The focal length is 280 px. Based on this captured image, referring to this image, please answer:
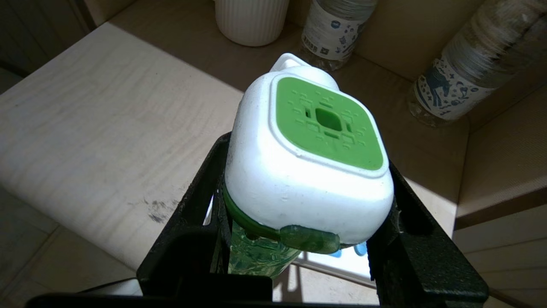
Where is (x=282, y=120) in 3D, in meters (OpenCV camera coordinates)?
(0.003, -0.008, 0.073)

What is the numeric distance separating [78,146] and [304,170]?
11.50 inches

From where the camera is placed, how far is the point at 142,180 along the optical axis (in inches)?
10.51

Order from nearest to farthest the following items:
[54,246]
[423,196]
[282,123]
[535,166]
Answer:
[282,123]
[535,166]
[423,196]
[54,246]

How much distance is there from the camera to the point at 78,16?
332 millimetres

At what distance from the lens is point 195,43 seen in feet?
1.181

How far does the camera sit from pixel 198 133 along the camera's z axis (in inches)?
11.71

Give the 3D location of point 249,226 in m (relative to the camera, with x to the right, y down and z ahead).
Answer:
(-0.006, 0.019, 0.072)

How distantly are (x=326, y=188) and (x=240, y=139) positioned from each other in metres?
0.026

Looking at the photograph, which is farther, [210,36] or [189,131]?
[210,36]

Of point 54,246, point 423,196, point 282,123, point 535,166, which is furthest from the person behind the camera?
point 54,246

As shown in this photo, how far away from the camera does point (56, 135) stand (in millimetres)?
280

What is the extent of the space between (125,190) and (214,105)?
0.422ft

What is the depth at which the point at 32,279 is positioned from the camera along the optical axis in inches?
32.81

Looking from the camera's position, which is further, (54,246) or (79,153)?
(54,246)

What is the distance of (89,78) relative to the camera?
0.315 meters

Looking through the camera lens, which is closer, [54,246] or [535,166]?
[535,166]

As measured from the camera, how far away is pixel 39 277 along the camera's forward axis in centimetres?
83.9

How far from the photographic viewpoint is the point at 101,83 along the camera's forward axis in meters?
0.314

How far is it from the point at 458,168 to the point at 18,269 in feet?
3.862

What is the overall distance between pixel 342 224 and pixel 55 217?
294mm

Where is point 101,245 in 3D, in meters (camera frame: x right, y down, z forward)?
(-0.156, 0.084, 0.249)

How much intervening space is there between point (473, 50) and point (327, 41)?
14.5cm
